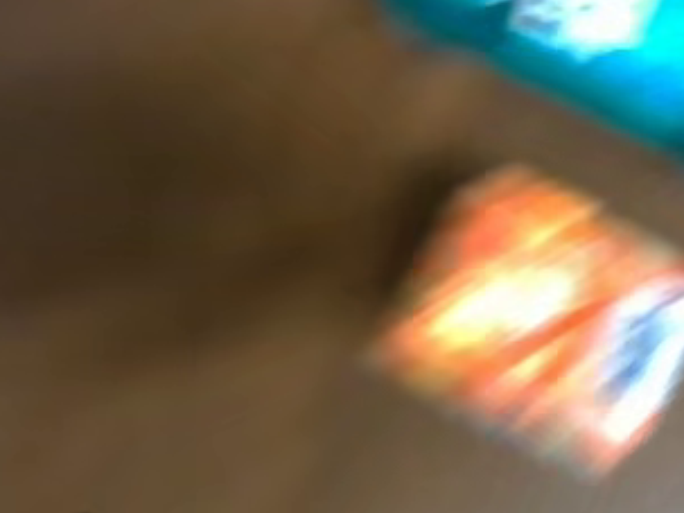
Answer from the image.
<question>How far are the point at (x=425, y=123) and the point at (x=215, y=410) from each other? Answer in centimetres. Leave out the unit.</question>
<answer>10.5</answer>
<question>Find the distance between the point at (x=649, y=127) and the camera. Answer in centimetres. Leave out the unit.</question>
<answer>20.9</answer>
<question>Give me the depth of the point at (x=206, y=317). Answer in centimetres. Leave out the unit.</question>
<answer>22.0</answer>
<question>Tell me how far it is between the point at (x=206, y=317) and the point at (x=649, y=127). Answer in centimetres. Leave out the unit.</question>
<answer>14.1</answer>
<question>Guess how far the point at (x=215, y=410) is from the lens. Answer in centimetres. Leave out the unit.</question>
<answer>21.6</answer>
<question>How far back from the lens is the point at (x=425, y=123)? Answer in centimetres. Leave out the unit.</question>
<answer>22.7</answer>
